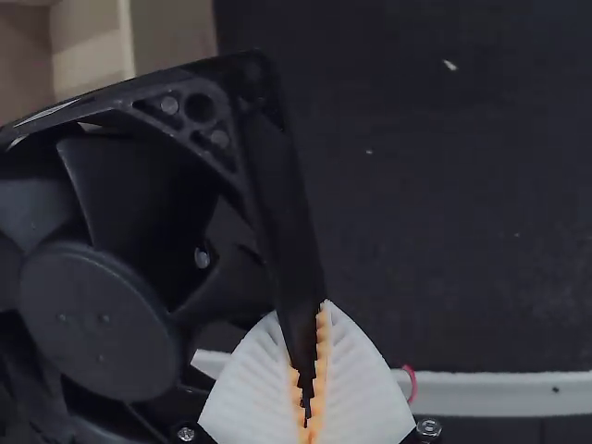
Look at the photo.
the point at column 296, row 41 vs the point at column 37, row 50 nearer:
The point at column 296, row 41.
foreground pick, the point at column 400, row 165 vs the point at column 378, row 428:
The point at column 378, row 428.
the point at column 336, row 206 z-depth:
30.7 centimetres.
viewer distance to the point at column 444, row 69:
26.3 centimetres.
camera depth of the point at column 393, row 184:
29.1 centimetres.
straight-line distance the point at column 393, row 184 to the point at column 444, row 69:
7.4 centimetres.
